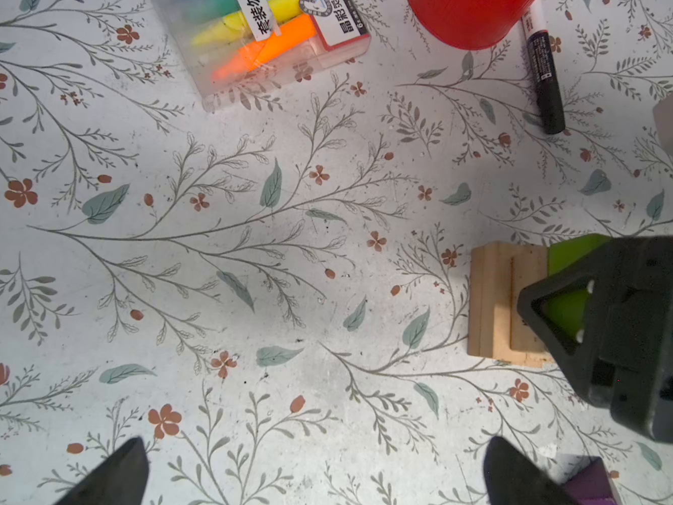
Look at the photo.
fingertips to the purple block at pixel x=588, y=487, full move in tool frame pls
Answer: The TCP reaches the purple block at pixel x=588, y=487 after a tool-frame translation of 19.1 centimeters to the right, 14.7 centimeters down and 8.2 centimeters forward.
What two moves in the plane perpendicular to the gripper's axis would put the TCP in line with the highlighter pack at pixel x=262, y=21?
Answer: The gripper should go 3.4 centimeters to the left and 12.3 centimeters up.
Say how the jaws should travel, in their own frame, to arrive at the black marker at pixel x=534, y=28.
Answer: The fingertips will meet the black marker at pixel x=534, y=28 after a gripper-frame move of 19.4 centimeters to the right, 12.5 centimeters up and 28.4 centimeters forward.
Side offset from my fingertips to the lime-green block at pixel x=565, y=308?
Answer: Maybe 13.9 centimeters to the right.
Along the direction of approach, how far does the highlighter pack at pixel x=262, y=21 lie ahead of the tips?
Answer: That'd be 22.9 centimeters.
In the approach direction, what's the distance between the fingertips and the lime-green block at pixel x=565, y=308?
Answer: Estimated 9.4 centimeters.
